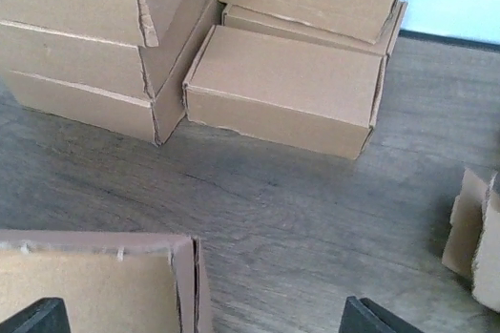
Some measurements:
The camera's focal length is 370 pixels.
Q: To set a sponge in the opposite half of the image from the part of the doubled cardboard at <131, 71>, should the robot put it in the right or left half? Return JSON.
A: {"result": "right"}
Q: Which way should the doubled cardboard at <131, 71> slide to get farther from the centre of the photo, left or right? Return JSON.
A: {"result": "left"}
